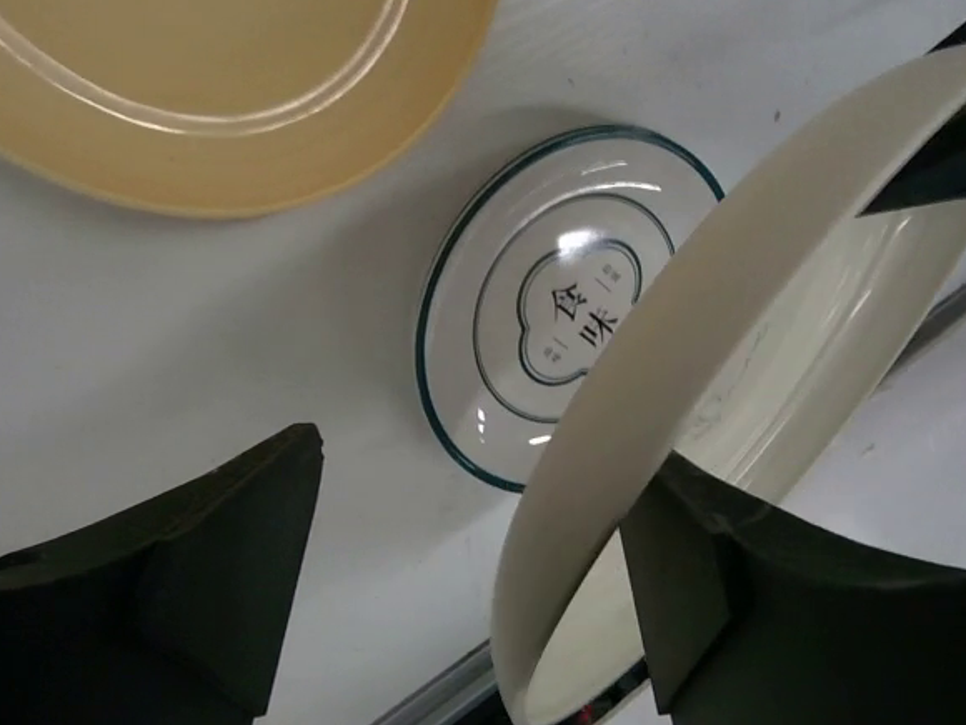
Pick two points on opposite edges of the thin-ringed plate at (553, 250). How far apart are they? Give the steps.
Real span ≈ 16.7 cm
Opposite edges: (435, 432), (643, 128)
Span in the image = √((643 − 435)² + (432 − 128)²) = 368 px
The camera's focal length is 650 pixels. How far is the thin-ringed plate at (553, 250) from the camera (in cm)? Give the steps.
Distance from the camera = focal length × real span ÷ span in the image = 650 × 16.7 ÷ 368 = 29.5 cm
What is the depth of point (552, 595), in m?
0.11
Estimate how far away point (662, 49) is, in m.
0.30
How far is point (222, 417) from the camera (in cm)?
27.5
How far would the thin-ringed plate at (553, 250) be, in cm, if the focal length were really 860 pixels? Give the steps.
Distance from the camera = focal length × real span ÷ span in the image = 860 × 16.7 ÷ 368 = 39.0 cm
